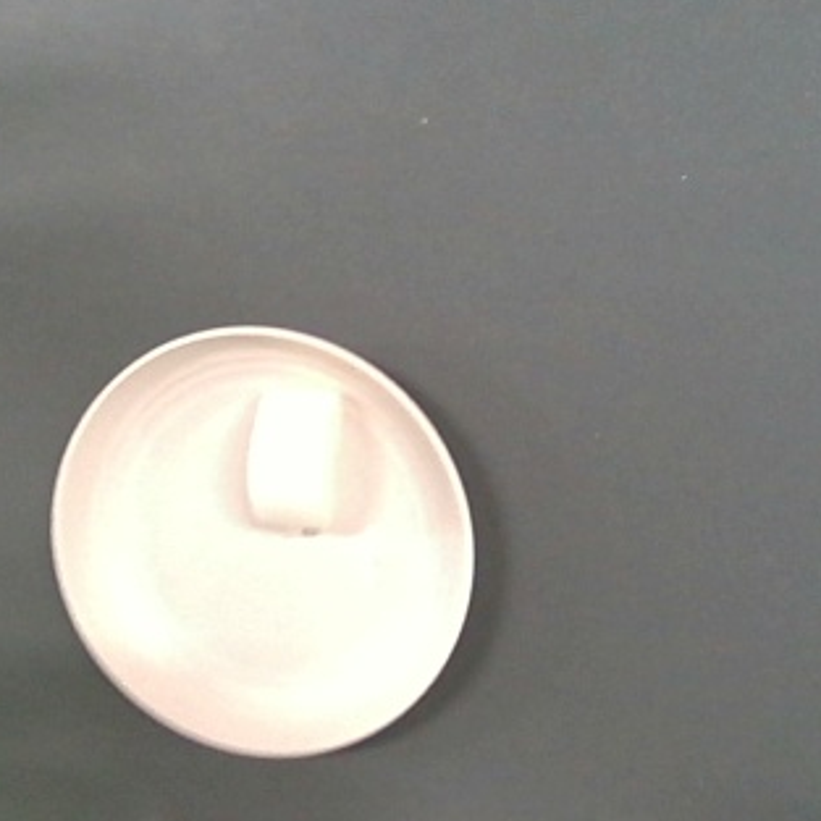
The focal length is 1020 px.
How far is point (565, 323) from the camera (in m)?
0.428
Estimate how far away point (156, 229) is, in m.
0.459
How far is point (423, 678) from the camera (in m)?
0.448
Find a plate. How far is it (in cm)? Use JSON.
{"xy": [266, 533], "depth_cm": 47.5}
